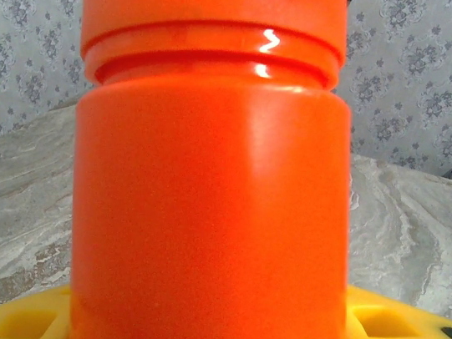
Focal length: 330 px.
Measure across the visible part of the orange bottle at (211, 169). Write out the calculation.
Real span ≈ 4.8 cm
Edges: (75, 168), (349, 171)
Span in pixels = √((349 - 75)² + (171 - 168)²) = 274 px
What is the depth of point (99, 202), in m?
0.052
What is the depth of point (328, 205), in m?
0.052
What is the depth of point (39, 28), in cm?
54.2
